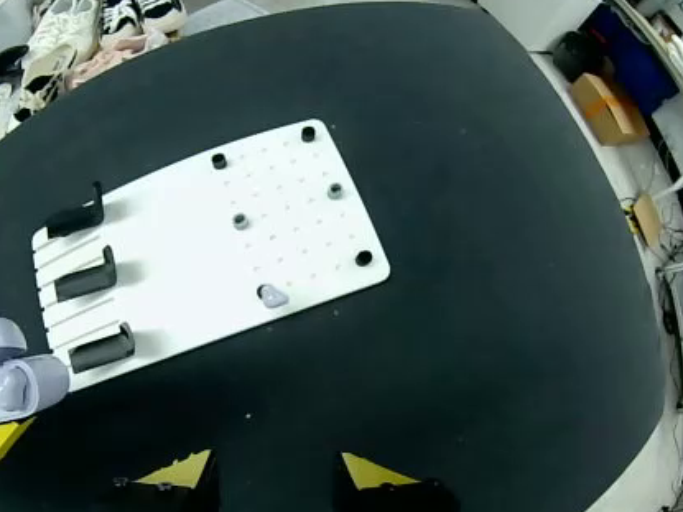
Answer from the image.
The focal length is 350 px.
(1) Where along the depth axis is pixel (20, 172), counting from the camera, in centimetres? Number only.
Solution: 26.2
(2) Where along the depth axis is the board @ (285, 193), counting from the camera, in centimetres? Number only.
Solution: 28.2
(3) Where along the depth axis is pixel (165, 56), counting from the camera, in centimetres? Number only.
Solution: 32.2
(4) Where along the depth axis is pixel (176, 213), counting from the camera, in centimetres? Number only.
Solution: 26.4
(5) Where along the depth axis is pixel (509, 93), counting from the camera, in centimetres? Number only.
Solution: 38.2
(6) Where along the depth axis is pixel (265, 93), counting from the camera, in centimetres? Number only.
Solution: 31.9
